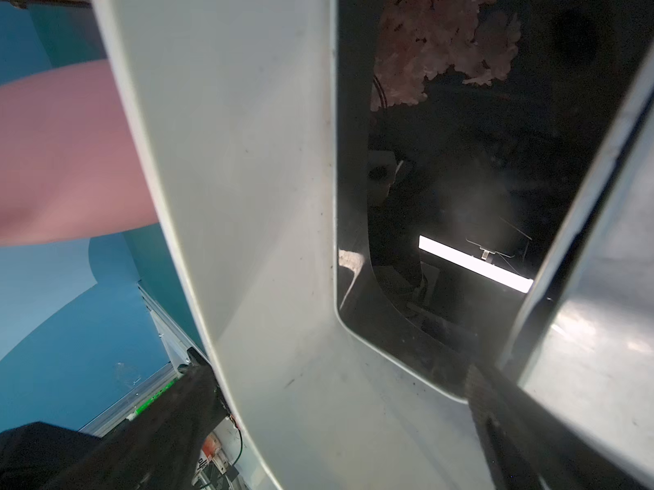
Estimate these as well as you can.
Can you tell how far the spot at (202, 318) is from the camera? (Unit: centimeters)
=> Roughly 8.8 cm from the viewpoint.
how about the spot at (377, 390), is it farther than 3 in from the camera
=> yes
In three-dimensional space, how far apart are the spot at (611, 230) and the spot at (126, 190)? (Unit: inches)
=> That's roughly 7.0 in.
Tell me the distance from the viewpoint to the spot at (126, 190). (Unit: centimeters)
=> Looks like 12.4 cm.
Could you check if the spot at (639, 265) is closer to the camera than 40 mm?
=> no
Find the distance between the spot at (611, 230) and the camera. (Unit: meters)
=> I'd estimate 0.075 m.
